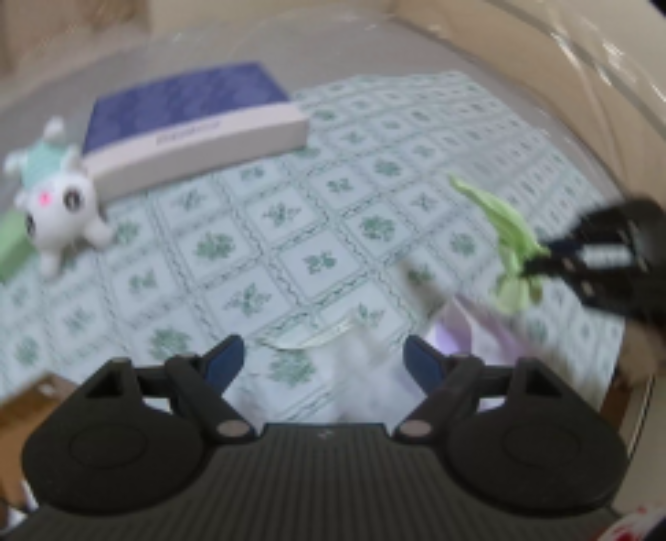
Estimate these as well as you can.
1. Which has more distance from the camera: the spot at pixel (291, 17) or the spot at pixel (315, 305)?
The spot at pixel (291, 17).
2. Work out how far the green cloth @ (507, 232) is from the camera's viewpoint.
21.2 cm.
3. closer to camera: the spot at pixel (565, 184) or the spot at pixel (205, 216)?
The spot at pixel (205, 216).
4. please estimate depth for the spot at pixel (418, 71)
79.5 cm.
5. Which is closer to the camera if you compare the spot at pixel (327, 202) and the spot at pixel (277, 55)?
The spot at pixel (327, 202).
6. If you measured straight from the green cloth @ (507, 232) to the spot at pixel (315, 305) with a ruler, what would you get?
21.7 cm.
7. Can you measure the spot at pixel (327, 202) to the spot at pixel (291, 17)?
105.5 cm.
